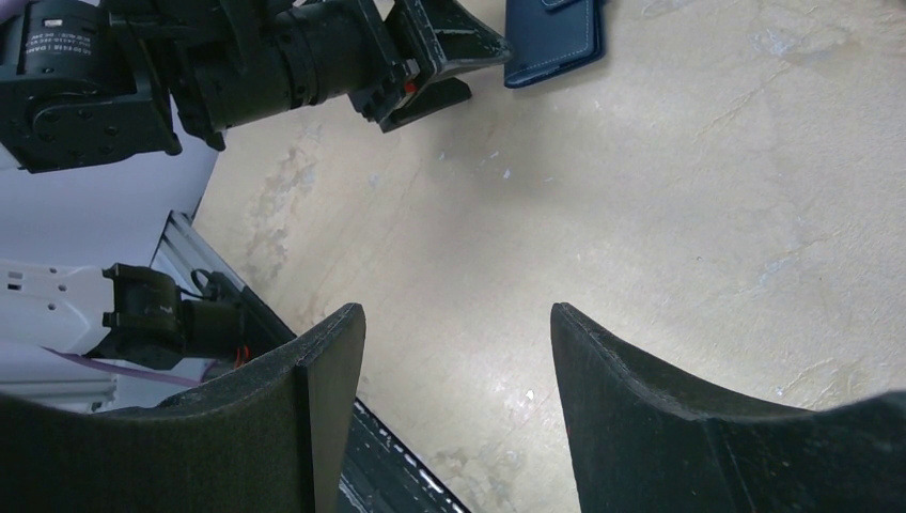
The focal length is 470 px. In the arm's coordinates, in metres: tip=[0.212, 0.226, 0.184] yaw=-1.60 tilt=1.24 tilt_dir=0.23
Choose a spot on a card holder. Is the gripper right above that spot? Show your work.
Card holder: at (555, 27)
Where the gripper would land: (627, 346)
Offset right in the image: about -0.023 m
Offset up in the image: about 0.227 m
Image right, in the arm's axes = (cos(yaw), sin(yaw)) = (cos(-1.60), sin(-1.60)) = (-0.029, -1.000)
Image up, in the arm's axes = (-sin(yaw), cos(yaw)) = (1.000, -0.029)
Move = offset right * image right + offset up * image up = -0.023 * (-0.029, -1.000) + 0.227 * (1.000, -0.029) = (0.228, 0.016) m
Goal = tip + move = (0.212, 0.226) + (0.228, 0.016) = (0.440, 0.242) m
Distance to move = sqrt(0.228^2 + 0.016^2) = 0.229 m
Lined up (within 0.02 m)? 0.229 >= 0.02, so no
